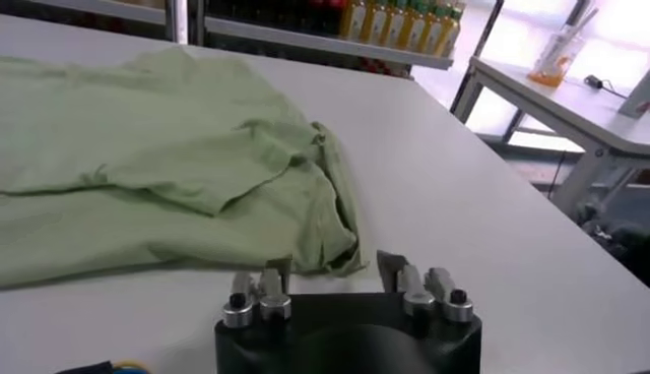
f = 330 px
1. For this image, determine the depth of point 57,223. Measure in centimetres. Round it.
21 centimetres
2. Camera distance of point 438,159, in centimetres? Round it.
42 centimetres
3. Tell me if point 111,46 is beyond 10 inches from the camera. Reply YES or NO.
YES
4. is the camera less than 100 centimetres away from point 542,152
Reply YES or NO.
NO
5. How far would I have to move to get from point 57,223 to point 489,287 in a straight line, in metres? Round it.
0.31 metres
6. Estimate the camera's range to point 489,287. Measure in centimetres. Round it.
26 centimetres
